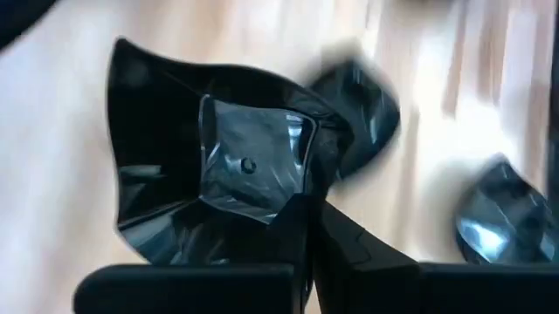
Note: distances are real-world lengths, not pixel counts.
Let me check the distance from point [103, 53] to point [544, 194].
408 mm

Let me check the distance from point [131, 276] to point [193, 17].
246 mm

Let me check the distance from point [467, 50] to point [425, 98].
73 mm

